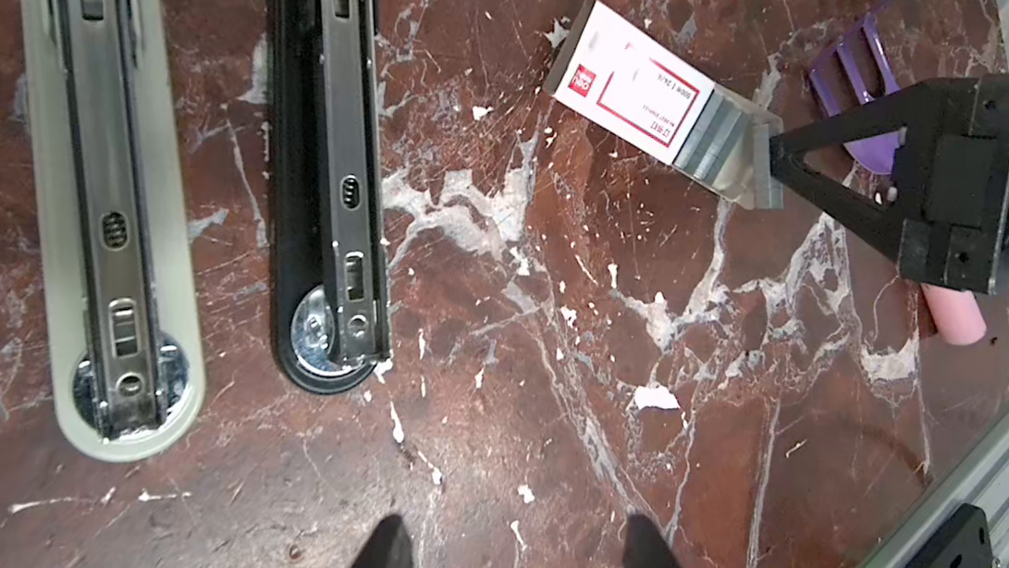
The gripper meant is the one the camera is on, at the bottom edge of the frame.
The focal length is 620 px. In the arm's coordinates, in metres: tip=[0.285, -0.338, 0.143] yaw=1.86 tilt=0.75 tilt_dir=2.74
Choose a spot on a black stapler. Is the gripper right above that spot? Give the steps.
Black stapler: at (338, 77)
Going straight down, the gripper lands at: (308, 395)
Error right in the image ≈ 0.000 m
Error up in the image ≈ 0.093 m
Image right, in the arm's axes = (cos(yaw), sin(yaw)) = (cos(1.86), sin(1.86)) = (-0.285, 0.958)
Image up, in the arm's axes = (-sin(yaw), cos(yaw)) = (-0.958, -0.285)
Move = error right × image right + error up × image up = 0.000 × (-0.285, 0.958) + 0.093 × (-0.958, -0.285) = (-0.089, -0.027) m
New position = tip + move = (0.285, -0.338) + (-0.089, -0.027) = (0.196, -0.365) m
Distance to move = √((-0.089)² + (-0.027)²) = 0.093 m
Lined up (within 0.02 m)? 0.093 ≥ 0.02, so no
